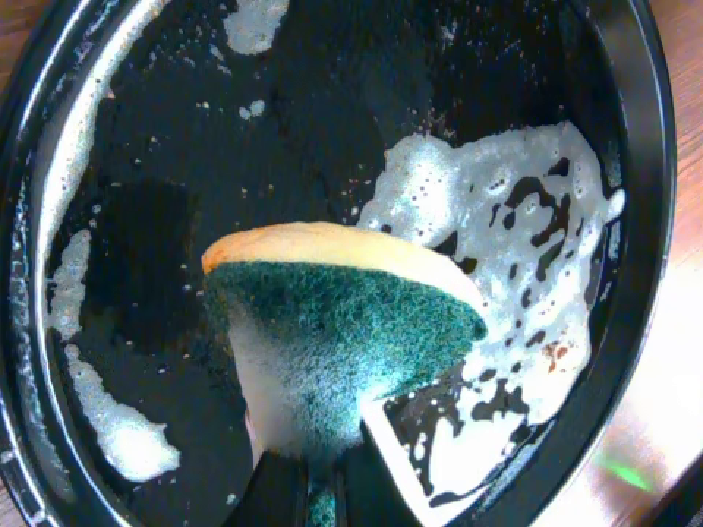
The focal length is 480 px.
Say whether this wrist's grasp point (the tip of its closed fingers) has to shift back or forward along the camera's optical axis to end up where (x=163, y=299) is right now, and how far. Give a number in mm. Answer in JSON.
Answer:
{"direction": "forward", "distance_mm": 71}

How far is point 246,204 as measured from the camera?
176 millimetres

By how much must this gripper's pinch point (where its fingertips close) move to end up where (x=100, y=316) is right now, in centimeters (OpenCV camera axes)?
(-7.9, -1.6, 6.1)

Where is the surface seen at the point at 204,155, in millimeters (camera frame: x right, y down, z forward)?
(-51, -38, 163)

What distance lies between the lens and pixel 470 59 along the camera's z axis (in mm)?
218

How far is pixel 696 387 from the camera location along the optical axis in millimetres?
440

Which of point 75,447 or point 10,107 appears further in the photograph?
point 75,447

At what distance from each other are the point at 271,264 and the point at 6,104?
10.2cm

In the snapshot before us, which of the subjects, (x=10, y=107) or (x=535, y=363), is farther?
(x=535, y=363)

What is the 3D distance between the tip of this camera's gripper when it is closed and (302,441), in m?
0.021

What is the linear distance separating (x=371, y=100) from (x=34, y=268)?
136 millimetres

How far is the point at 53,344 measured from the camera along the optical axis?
149mm

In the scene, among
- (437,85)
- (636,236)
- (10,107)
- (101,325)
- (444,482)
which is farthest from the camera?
(636,236)

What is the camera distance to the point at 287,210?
18.5 centimetres

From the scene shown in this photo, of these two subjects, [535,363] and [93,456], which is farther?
[535,363]

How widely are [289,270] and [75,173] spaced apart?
10.8 cm

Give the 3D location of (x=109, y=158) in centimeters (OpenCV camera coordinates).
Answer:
(-7.7, -3.3, 14.7)

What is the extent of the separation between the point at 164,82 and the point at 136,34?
0.052 ft

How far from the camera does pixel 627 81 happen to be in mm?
274

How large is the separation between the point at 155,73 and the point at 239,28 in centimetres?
3.3

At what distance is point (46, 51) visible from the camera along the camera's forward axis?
12.2cm

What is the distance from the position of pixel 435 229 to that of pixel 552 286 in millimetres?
102

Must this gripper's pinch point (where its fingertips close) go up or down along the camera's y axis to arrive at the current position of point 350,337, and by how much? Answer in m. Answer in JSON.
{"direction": "up", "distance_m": 0.022}

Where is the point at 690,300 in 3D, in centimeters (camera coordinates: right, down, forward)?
(27.4, 3.0, 39.6)

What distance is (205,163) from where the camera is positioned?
16.4 centimetres

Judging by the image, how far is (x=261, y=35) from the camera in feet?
0.542

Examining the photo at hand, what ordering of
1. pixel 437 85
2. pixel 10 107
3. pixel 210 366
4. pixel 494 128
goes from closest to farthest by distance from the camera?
pixel 10 107 < pixel 210 366 < pixel 437 85 < pixel 494 128
